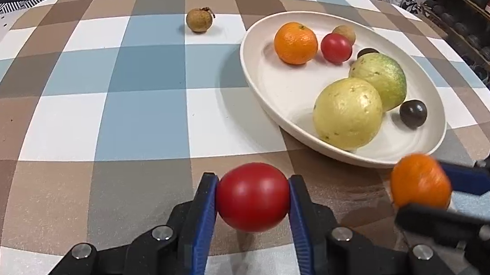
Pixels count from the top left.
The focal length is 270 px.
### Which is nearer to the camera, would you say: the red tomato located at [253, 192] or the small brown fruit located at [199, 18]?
The red tomato.

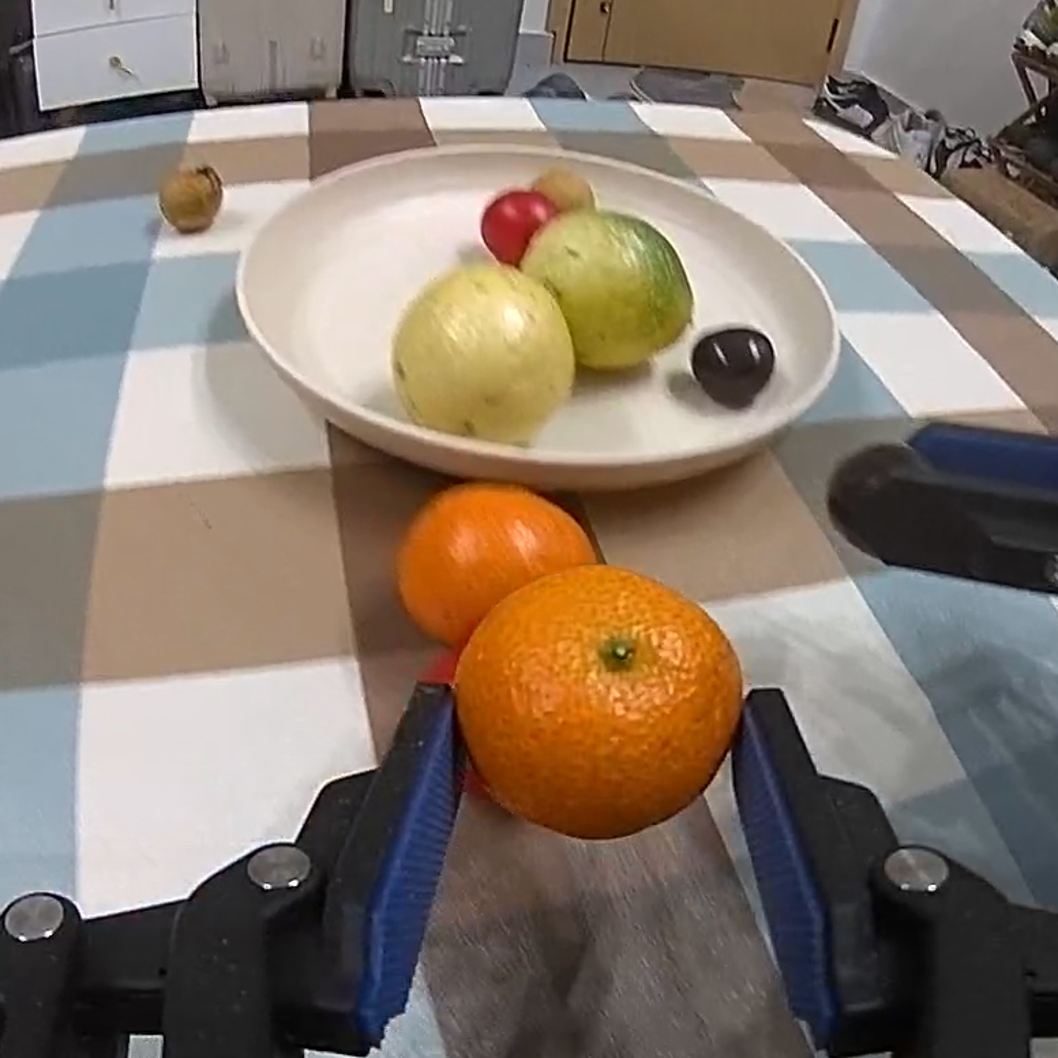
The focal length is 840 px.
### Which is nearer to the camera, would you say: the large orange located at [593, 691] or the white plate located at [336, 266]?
The large orange.

